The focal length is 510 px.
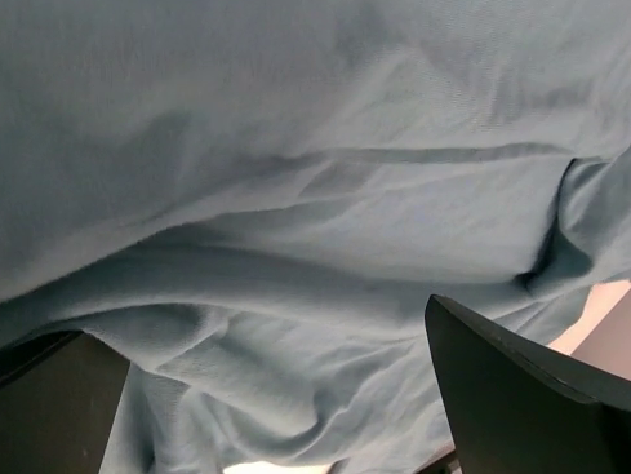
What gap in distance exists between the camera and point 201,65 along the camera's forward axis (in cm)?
11.0

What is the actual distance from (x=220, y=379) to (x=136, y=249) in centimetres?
7.0

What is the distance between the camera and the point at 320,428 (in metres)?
0.263

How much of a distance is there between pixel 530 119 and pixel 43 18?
0.181 m

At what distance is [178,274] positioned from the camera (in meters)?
0.136

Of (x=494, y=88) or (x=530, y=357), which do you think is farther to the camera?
(x=494, y=88)

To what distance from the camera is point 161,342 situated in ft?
0.456

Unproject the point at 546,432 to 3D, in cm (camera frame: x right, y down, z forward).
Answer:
(3.7, 3.1, 8.3)

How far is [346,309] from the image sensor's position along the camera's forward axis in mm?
200

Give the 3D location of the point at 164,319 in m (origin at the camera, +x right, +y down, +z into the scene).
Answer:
(-0.042, 0.023, 0.139)

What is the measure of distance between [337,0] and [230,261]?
0.255 feet

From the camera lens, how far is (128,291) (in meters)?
0.126

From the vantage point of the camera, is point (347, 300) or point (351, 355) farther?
point (351, 355)

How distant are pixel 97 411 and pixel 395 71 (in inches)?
4.78

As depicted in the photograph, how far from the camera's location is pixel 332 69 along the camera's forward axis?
13.3cm

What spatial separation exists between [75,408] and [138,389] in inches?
2.68

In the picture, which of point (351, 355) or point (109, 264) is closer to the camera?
point (109, 264)

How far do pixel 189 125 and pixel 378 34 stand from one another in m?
0.059

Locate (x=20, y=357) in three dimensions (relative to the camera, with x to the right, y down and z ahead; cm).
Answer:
(-5.6, 2.3, 9.1)

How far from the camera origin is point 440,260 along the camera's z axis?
0.243 m

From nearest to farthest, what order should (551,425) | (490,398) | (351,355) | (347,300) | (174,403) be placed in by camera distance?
(551,425) → (490,398) → (174,403) → (347,300) → (351,355)

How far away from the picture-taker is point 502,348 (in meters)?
0.101

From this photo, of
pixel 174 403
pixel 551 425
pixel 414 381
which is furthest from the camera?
pixel 414 381
